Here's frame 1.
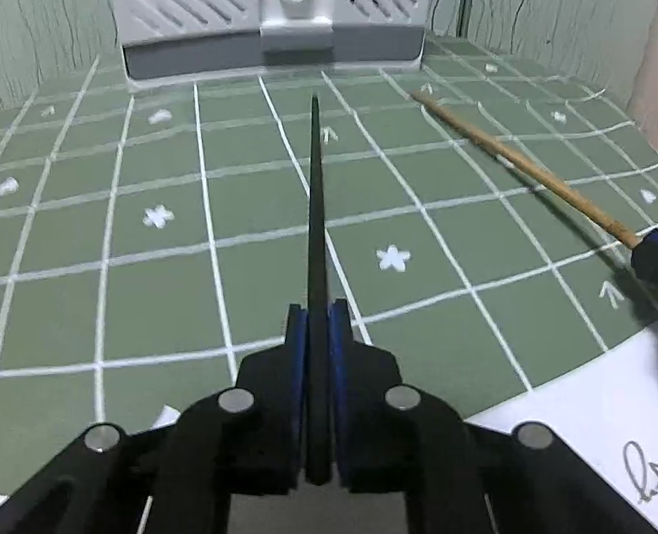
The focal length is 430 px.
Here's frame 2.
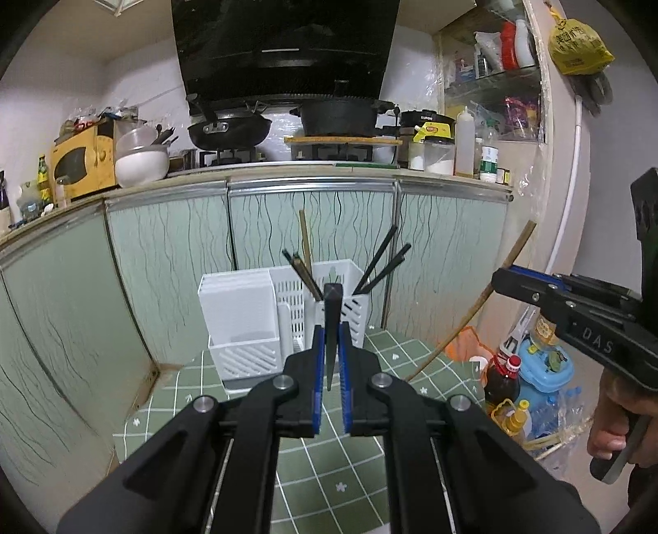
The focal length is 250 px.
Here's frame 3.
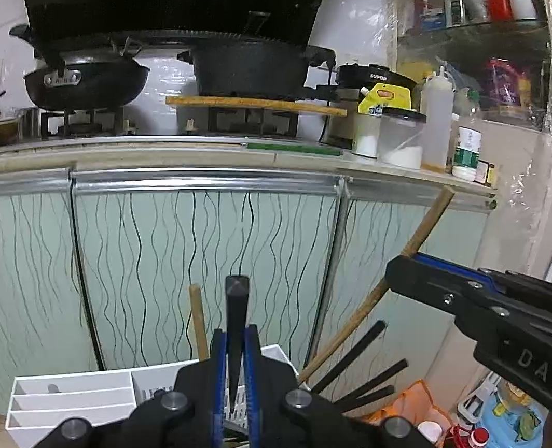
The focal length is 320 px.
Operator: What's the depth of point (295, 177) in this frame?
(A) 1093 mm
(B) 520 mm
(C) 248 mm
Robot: (B) 520 mm
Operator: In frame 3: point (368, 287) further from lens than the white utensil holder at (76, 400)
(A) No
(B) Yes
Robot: (B) Yes
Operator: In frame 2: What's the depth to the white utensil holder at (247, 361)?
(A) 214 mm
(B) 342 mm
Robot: (B) 342 mm
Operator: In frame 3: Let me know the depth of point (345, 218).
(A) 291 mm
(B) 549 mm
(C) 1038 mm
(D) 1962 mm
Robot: (B) 549 mm
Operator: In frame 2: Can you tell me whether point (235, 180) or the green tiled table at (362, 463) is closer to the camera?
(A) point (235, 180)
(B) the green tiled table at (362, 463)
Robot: (B) the green tiled table at (362, 463)
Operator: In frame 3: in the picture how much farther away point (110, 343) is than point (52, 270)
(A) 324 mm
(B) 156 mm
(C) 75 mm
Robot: (C) 75 mm
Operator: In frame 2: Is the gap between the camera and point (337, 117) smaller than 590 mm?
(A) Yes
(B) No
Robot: (B) No
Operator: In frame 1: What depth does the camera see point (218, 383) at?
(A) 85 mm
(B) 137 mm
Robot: (B) 137 mm
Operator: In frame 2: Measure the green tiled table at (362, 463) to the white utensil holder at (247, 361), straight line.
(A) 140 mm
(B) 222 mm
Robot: (B) 222 mm
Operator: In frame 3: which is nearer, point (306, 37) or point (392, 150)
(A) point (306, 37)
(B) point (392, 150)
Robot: (B) point (392, 150)
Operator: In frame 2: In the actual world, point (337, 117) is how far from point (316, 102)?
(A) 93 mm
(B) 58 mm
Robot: (A) 93 mm
